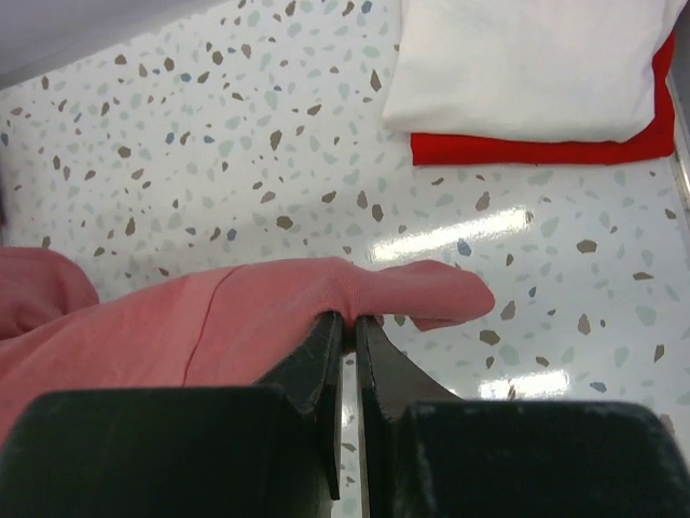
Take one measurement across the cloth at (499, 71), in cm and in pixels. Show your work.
Real span ≈ 23.1 cm
Edges: (396, 71), (651, 71)
Span in the image = 651 − 396 = 255 px
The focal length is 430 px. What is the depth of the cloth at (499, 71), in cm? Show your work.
Depth = focal length × real span / span in the image = 430 × 23.1 / 255 = 39.0 cm
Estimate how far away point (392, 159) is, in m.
0.484
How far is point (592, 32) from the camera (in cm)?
38.6
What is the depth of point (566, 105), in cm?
38.7
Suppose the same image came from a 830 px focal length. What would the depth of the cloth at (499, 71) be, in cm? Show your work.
Depth = focal length × real span / span in the image = 830 × 23.1 / 255 = 75.2 cm
